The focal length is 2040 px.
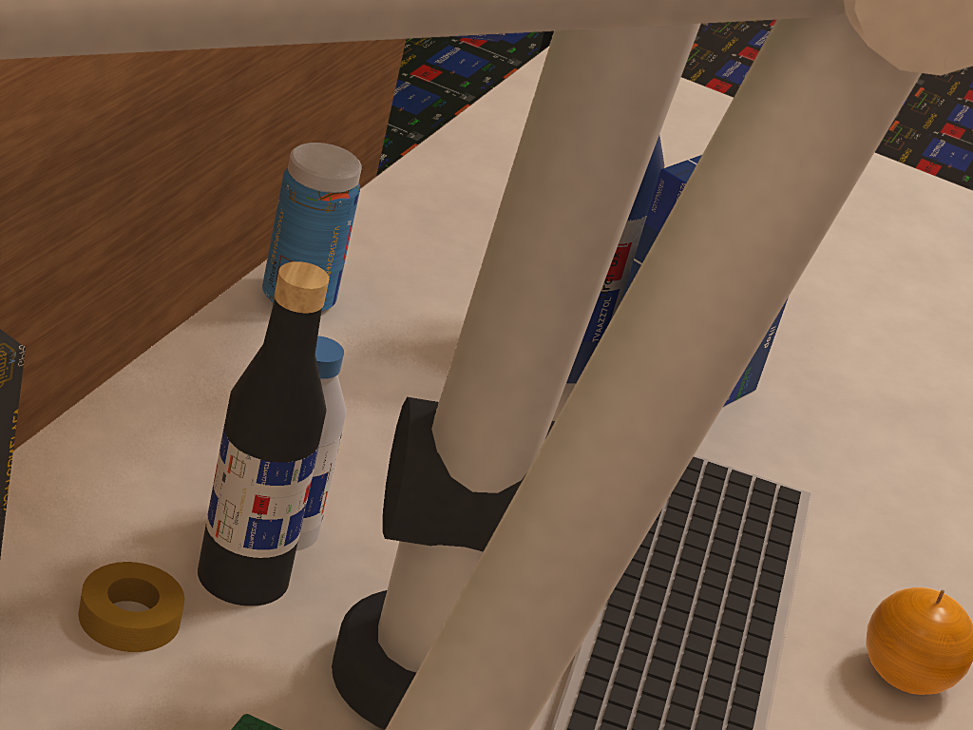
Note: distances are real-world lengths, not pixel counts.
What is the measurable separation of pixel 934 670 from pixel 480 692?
58.3 cm

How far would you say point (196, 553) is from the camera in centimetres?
133.4

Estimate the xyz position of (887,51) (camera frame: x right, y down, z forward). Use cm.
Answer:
(13.6, -10.6, 68.9)

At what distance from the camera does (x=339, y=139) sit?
2241 mm

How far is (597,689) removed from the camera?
4.207 feet

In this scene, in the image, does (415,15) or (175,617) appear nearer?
(415,15)

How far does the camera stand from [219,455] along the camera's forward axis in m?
1.265

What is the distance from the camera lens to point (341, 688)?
1.243 m

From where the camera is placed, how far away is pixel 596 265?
102.9cm

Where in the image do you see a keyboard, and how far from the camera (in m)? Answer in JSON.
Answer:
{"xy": [696, 611], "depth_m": 1.372}

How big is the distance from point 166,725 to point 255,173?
957 millimetres

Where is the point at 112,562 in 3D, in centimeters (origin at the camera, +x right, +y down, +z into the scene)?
(-24.0, 12.7, 130.8)

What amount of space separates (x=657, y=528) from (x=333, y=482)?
0.761 ft

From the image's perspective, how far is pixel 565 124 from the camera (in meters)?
0.961

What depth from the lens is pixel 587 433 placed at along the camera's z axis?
2.589ft

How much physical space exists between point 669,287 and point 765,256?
39 millimetres

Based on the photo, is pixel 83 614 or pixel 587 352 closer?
pixel 83 614

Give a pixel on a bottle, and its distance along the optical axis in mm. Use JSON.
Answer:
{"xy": [268, 451], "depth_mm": 1236}

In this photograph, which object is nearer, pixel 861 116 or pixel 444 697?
pixel 861 116
